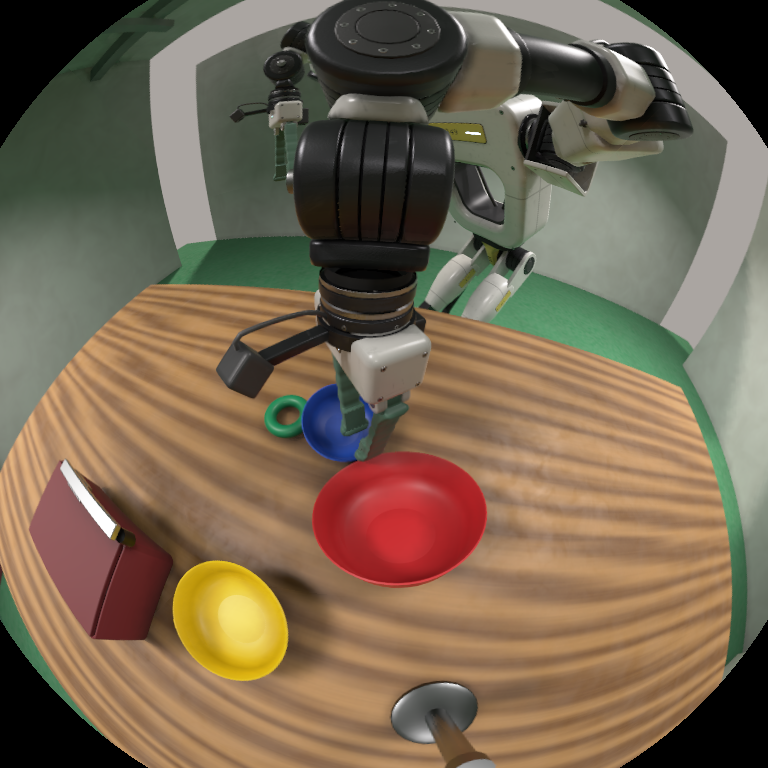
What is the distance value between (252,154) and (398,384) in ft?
14.067

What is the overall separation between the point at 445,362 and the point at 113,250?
3814 millimetres

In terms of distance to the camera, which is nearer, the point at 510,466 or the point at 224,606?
the point at 224,606

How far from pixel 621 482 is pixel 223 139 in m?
4.941

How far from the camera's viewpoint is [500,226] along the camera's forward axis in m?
0.708

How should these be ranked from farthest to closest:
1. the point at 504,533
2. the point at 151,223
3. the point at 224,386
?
the point at 151,223 > the point at 224,386 > the point at 504,533

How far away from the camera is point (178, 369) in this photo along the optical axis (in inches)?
16.47

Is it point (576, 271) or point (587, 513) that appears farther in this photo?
point (576, 271)

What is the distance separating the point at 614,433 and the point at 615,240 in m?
3.581

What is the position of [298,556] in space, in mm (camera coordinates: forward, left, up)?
(243, 92, -187)

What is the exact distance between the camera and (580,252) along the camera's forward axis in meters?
2.483

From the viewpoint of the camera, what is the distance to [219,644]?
14.8 centimetres

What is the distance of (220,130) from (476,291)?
441.8cm

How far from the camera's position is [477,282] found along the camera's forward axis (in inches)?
98.57

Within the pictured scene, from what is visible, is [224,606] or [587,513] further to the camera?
[587,513]

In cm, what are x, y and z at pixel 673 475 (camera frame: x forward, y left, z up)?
(28.5, -55.9, -17.7)

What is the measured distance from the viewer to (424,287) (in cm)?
234.0

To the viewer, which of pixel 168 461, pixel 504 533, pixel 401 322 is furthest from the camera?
pixel 168 461

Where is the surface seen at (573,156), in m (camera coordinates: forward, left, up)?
(0.258, -0.316, 0.379)

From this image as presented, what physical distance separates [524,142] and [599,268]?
3.402 metres

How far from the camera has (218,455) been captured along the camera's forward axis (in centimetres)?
31.5

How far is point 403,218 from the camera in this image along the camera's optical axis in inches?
4.42

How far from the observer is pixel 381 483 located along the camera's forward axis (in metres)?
0.300
